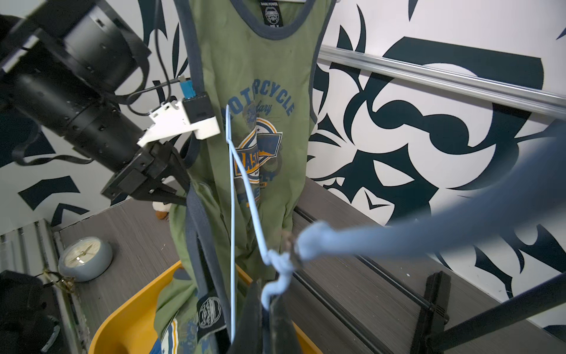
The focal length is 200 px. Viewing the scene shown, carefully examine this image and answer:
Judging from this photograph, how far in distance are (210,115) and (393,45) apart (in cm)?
48.7

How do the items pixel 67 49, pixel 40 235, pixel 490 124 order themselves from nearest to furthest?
1. pixel 67 49
2. pixel 490 124
3. pixel 40 235

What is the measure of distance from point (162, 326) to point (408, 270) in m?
0.585

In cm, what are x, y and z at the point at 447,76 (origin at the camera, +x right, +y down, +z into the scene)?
(36.7, -19.9, 41.5)

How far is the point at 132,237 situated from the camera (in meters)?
0.525

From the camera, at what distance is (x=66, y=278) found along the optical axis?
420 millimetres

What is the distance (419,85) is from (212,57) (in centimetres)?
47.7

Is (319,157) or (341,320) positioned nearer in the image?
(341,320)

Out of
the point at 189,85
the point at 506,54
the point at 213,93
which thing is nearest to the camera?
the point at 189,85

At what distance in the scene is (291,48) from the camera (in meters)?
0.377

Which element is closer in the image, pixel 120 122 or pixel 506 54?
pixel 120 122

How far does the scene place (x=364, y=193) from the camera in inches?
26.31

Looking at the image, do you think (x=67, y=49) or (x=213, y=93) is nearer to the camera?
(x=67, y=49)

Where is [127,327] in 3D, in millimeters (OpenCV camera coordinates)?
(-266, 255, 363)

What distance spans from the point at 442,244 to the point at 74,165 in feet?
2.473

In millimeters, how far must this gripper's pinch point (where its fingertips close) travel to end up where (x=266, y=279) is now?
378

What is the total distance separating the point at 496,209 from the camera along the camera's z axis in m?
0.069

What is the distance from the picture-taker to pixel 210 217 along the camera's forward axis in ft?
0.897

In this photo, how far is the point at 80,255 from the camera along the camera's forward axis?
42.9 centimetres

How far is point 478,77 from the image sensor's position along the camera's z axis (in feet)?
1.301

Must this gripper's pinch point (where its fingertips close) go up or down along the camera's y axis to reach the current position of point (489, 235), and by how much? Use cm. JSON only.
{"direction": "up", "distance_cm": 3.2}

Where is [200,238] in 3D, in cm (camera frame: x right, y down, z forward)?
(-9.2, 7.1, 25.1)

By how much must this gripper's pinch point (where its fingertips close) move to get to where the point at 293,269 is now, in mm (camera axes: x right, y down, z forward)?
(8, -17, -16)

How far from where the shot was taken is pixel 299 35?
375 mm

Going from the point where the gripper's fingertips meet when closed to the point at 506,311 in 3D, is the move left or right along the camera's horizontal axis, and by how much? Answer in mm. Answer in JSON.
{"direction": "right", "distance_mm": 321}

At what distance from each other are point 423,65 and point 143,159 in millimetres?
583

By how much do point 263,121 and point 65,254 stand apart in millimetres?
503
